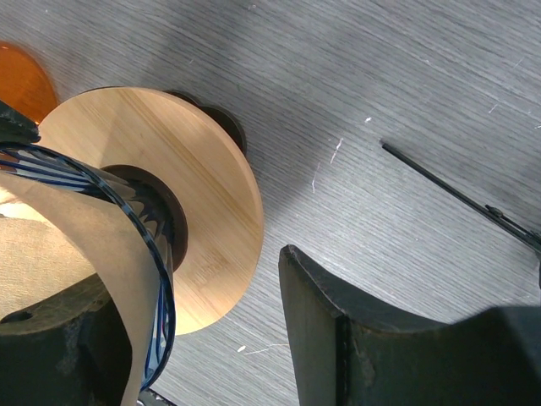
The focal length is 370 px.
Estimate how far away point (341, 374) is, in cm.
7.3
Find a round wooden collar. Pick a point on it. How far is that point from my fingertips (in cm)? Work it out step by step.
Where the fingertips would meet: pixel (217, 252), depth ~ 14.9 cm
Round wooden collar: pixel (117, 126), depth ~ 15.2 cm
Forward = object depth - fingertip depth = 15.2 - 14.9 = 0.3 cm
Right of the fingertips ~ -4.1 cm
Down from the fingertips ~ -5.2 cm
Straight-line distance = sqrt(forward**2 + right**2 + down**2) = sqrt(0.3**2 + (-4.1)**2 + (-5.2)**2) = 6.6 cm
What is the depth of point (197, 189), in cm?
15.2
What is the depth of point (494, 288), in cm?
22.5
